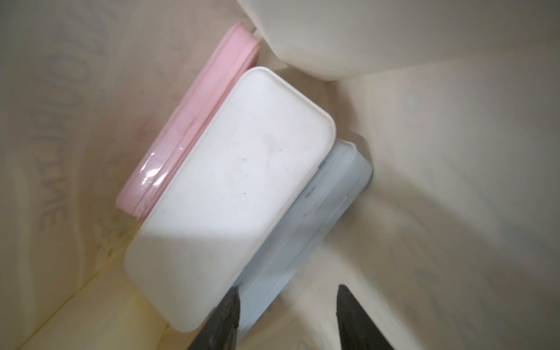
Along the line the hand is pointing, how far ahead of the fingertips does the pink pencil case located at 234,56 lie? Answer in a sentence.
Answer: Along the tool axis, the pink pencil case located at 234,56 sits beyond the tool tip by 0.117 m.
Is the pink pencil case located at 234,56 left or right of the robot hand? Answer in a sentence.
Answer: In this image, the pink pencil case located at 234,56 sits on the gripper's left.
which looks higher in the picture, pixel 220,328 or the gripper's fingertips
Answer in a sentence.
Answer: In the picture, the gripper's fingertips appear higher than pixel 220,328.
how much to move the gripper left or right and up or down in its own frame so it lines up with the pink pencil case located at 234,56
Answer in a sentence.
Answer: Move the gripper 0.039 m to the left and 0.100 m up.
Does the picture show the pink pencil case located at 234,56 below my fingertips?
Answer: No.
